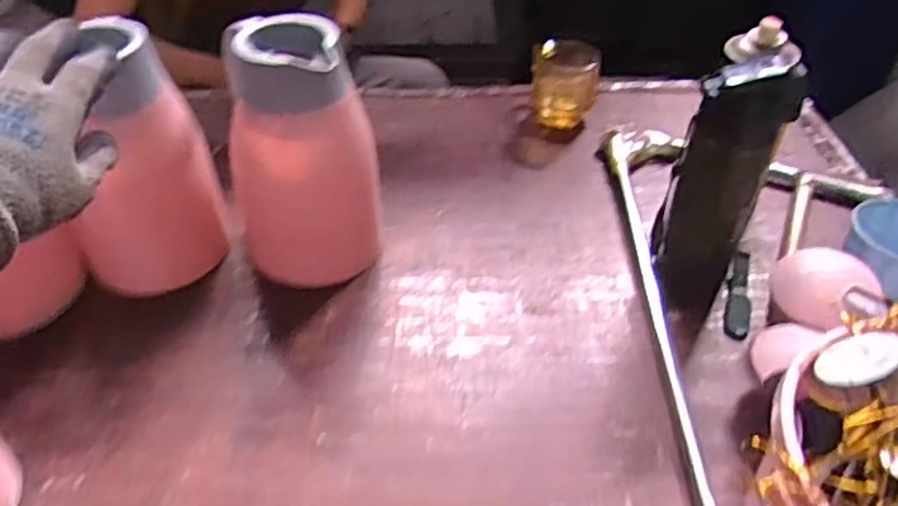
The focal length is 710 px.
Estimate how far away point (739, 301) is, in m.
0.686
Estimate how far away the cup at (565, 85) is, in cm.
91.2
